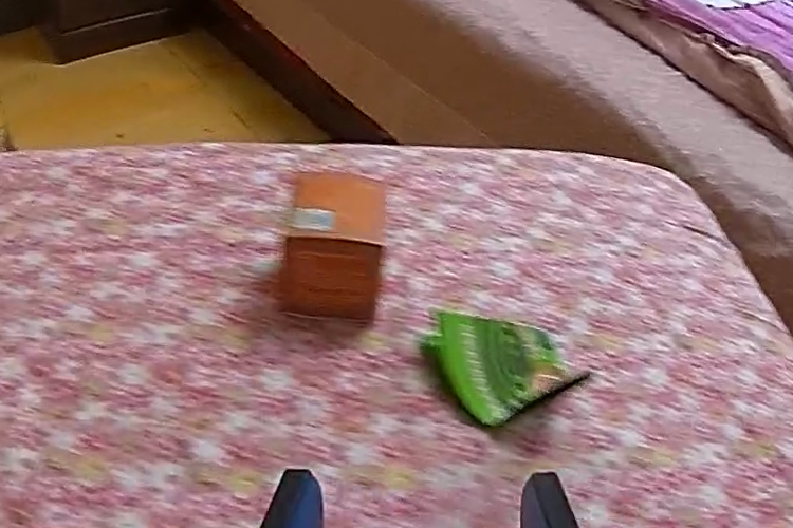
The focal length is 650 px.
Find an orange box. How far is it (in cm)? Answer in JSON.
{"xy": [336, 246], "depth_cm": 26.5}
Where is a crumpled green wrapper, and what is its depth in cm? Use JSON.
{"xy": [497, 366], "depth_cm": 28.6}
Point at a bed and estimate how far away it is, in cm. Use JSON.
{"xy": [491, 26], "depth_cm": 92.1}
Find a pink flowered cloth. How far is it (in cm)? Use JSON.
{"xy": [16, 469], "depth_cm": 21.2}
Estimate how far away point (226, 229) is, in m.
0.324
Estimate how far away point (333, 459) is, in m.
0.249
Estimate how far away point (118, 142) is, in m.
1.263
